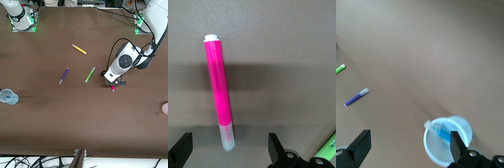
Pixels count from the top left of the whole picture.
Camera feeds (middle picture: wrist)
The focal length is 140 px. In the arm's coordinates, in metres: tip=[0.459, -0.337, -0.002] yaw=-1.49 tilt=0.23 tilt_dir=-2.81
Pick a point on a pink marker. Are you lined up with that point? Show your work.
Pink marker: at (219, 94)
Where the gripper would land: (230, 136)
Gap right in the image ≈ -0.010 m
Gap up in the image ≈ 0.056 m
Image right, in the arm's axes = (cos(yaw), sin(yaw)) = (cos(-1.49), sin(-1.49)) = (0.081, -0.997)
Image up, in the arm's axes = (-sin(yaw), cos(yaw)) = (0.997, 0.081)
Move = gap right × image right + gap up × image up = -0.010 × (0.081, -0.997) + 0.056 × (0.997, 0.081) = (0.055, 0.015) m
New position = tip + move = (0.459, -0.337) + (0.055, 0.015) = (0.514, -0.322) m
Length of the move = √(0.055² + 0.015²) = 0.057 m
Lined up (within 0.02 m)? 0.057 ≥ 0.02, so no
